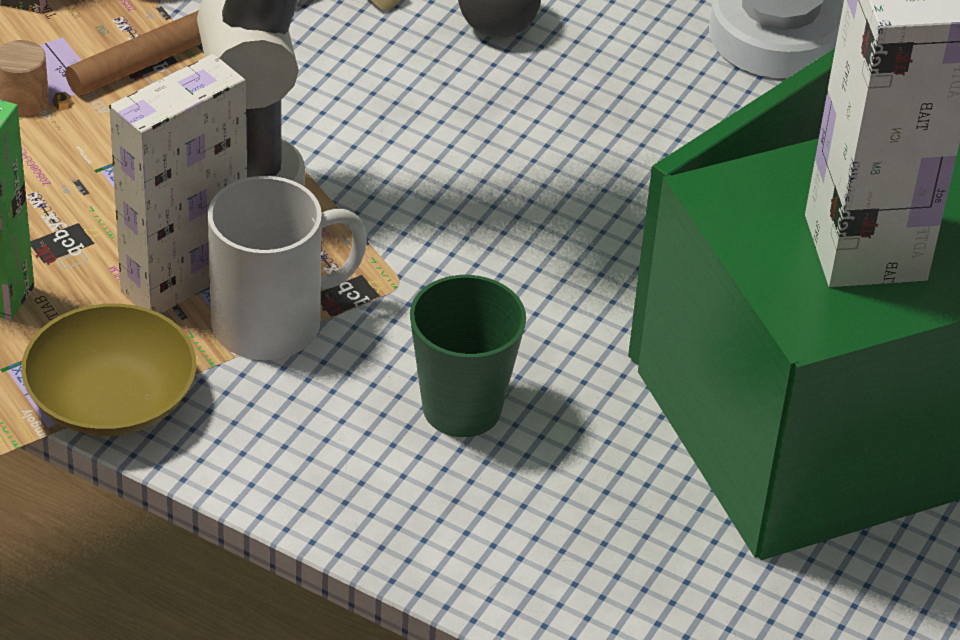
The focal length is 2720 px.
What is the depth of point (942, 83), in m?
1.62
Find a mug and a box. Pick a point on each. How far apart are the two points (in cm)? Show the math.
Mug: at (275, 283), depth ≈ 186.8 cm
Box: at (174, 177), depth ≈ 186.9 cm
Offset across the image ≈ 10.1 cm
Depth offset = 186.9 - 186.8 = 0.1 cm
Straight-line distance = sqrt(offset across the image^2 + depth offset^2) = sqrt(10.1^2 + 0.1^2) = 10.1 cm
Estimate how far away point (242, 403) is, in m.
1.89
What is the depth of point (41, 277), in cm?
196.8
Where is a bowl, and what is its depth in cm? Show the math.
Pixel: (108, 368)
Edges: (21, 369), (195, 369)
Size in pixels = 195 - 21 = 174 px
Physical size ≈ 11.9 cm
Depth = focal length * physical size / size in pixels = 2720 * 11.9 / 174 = 186.0 cm
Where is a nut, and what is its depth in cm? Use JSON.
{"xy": [62, 100], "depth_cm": 210.6}
